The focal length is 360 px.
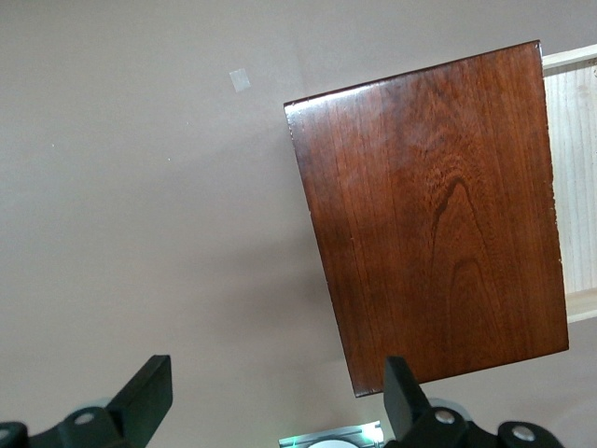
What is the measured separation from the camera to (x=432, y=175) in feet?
1.227

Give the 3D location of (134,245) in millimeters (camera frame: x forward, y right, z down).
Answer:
(602, -279, 28)

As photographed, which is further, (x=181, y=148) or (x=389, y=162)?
(x=181, y=148)

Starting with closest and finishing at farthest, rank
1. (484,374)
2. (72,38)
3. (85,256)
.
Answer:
(72,38), (85,256), (484,374)

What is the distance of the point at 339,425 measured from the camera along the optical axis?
0.677 meters

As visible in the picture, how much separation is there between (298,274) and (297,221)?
9.2 centimetres

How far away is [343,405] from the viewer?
668 millimetres

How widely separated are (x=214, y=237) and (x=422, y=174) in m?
0.359

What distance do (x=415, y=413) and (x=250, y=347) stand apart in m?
0.566

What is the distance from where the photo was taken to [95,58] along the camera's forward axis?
21.28 inches

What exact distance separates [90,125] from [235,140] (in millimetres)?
229

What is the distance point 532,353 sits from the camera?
0.419 meters

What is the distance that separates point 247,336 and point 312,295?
0.454 ft

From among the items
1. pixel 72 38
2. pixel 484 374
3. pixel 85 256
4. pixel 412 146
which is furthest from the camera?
pixel 484 374

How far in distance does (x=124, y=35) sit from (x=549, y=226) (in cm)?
62.1

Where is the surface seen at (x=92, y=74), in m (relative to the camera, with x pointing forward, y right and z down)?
(0.545, -0.318, -0.234)

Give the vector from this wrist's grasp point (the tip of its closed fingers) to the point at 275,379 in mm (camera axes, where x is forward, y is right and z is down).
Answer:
(491, -37, 213)

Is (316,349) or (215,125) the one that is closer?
(215,125)

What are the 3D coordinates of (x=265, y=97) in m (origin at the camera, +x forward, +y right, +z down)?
(0.555, -0.055, -0.201)

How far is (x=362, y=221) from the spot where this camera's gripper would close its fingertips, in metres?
0.242

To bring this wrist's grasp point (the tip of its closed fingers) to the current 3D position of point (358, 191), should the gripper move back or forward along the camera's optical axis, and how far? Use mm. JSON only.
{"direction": "forward", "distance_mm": 213}

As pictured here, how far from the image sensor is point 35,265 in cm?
60.9

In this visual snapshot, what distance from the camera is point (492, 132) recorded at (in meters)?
0.365

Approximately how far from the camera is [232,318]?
2.068ft

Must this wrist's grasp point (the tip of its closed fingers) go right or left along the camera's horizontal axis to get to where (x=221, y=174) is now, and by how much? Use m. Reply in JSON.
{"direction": "left", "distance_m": 0.118}

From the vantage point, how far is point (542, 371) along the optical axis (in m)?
0.656
